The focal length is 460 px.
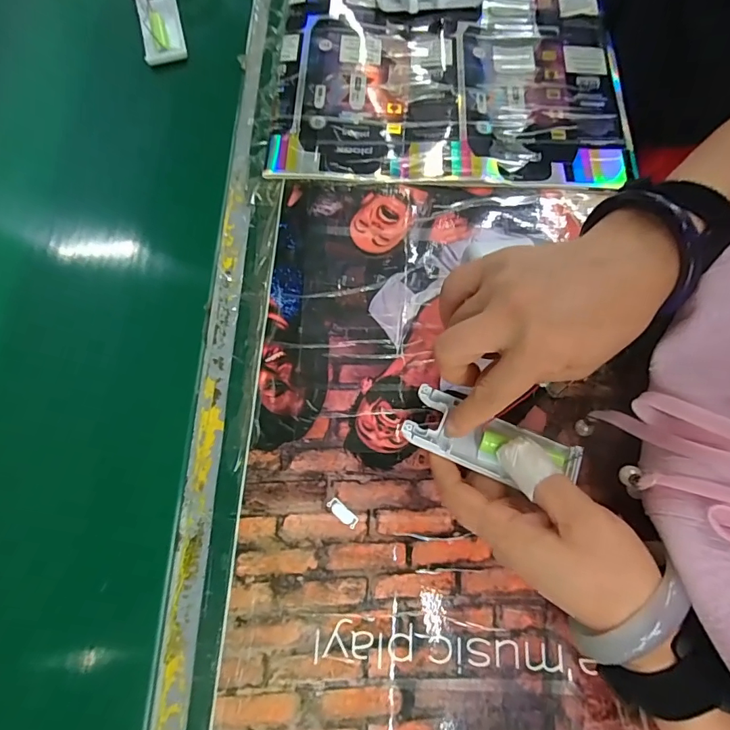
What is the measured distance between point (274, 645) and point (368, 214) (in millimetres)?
319

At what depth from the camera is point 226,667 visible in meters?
0.274

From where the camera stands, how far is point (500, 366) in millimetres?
249

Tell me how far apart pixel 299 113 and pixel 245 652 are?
0.423 metres

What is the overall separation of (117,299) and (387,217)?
53.3cm

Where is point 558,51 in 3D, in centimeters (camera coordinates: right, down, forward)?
(18.4, -29.8, 44.1)

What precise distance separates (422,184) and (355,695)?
0.374 metres

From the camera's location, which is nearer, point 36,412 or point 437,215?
point 437,215

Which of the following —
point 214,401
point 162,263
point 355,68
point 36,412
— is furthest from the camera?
point 162,263

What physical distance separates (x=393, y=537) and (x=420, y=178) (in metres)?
0.290

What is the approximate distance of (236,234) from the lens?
0.383 m

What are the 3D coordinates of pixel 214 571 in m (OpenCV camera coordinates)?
(-0.097, 0.133, 0.294)

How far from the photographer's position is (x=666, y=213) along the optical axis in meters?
0.237

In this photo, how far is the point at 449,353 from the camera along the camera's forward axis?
0.254 metres

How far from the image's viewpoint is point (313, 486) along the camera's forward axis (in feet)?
1.016

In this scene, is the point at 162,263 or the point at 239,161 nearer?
the point at 239,161

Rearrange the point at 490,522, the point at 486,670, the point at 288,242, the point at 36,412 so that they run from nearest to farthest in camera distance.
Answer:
the point at 490,522, the point at 486,670, the point at 288,242, the point at 36,412

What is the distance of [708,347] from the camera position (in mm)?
237

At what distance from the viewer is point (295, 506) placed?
30.5 cm

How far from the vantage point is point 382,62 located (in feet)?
1.454

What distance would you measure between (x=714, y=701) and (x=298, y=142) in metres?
0.455

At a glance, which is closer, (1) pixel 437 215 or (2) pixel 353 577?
(2) pixel 353 577

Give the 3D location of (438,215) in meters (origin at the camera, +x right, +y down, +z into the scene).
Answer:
(0.061, -0.124, 0.383)
